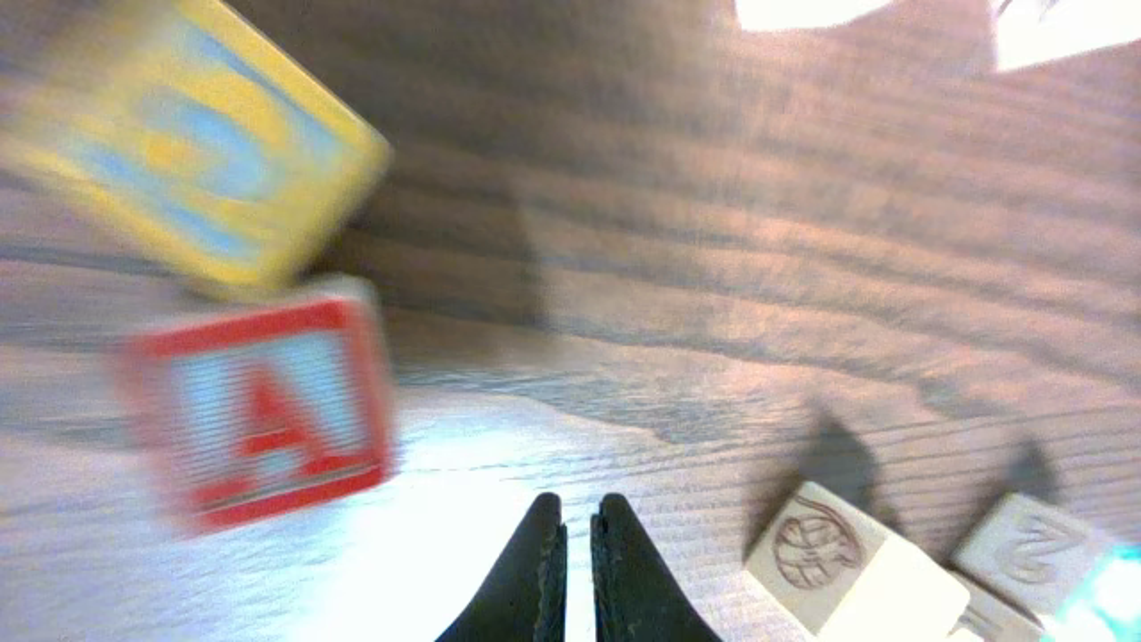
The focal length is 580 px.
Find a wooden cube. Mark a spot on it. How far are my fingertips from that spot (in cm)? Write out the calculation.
Where the fingertips would meet: pixel (568, 526), depth ≈ 9.5 cm
Wooden cube: pixel (1031, 551), depth ≈ 16.7 cm
Forward = object depth - fingertip depth = 16.7 - 9.5 = 7.2 cm
Right of the fingertips ≈ 13.4 cm
Down from the fingertips ≈ 3.3 cm
Distance = √(forward² + right² + down²) = √(7.2² + 13.4² + 3.3²) = 15.6 cm
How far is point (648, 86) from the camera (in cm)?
12.1
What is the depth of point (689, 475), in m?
0.141
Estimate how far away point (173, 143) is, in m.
0.071
